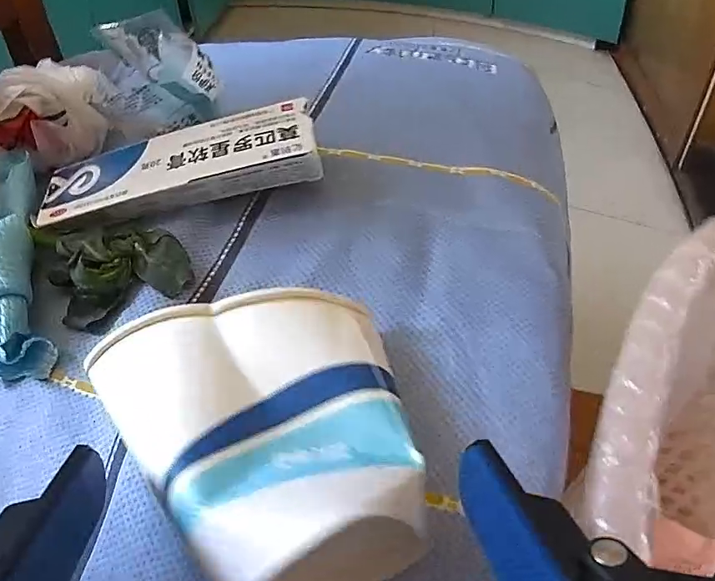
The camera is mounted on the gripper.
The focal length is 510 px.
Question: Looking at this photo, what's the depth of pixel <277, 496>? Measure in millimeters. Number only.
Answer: 99

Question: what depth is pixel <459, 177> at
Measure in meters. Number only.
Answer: 0.241

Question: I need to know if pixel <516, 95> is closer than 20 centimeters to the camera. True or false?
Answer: false

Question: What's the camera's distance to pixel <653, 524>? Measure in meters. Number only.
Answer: 0.090

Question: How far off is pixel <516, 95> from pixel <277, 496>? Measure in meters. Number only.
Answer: 0.281

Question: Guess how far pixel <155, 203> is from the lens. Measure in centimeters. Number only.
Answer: 20.7

